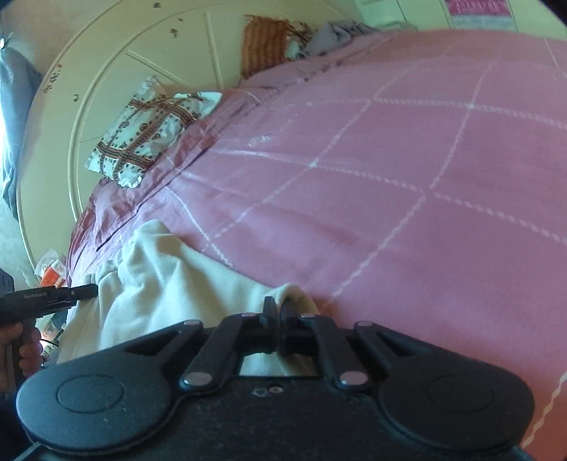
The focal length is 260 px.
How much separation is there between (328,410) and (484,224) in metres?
0.18

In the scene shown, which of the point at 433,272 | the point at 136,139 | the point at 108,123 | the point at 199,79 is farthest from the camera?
the point at 199,79

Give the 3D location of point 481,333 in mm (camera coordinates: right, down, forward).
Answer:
(117, 52, 112)

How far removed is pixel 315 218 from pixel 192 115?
2.041ft

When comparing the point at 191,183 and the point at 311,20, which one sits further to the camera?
the point at 311,20

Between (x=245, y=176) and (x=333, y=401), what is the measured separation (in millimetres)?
378

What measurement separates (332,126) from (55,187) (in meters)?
0.97

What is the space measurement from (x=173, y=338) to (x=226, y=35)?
47.37 inches

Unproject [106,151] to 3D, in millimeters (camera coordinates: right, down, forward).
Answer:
(-557, -296, 699)

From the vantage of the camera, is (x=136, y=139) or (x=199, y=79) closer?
(x=136, y=139)

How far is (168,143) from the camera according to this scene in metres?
0.67

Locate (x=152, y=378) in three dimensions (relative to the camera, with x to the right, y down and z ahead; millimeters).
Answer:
(-30, 33, 53)

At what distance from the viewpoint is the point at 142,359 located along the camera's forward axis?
6.0cm

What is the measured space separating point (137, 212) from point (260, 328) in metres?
0.57

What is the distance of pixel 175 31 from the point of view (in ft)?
2.46

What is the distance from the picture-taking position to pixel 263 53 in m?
0.86

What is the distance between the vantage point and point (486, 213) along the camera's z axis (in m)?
0.16

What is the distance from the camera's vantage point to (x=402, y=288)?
0.531ft

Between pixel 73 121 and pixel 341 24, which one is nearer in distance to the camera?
pixel 73 121

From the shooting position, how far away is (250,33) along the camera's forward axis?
847mm

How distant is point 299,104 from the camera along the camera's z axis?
51.5 cm

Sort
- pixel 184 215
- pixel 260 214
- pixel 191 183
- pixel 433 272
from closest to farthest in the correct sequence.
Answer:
1. pixel 433 272
2. pixel 260 214
3. pixel 184 215
4. pixel 191 183

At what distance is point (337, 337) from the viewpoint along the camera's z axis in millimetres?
82
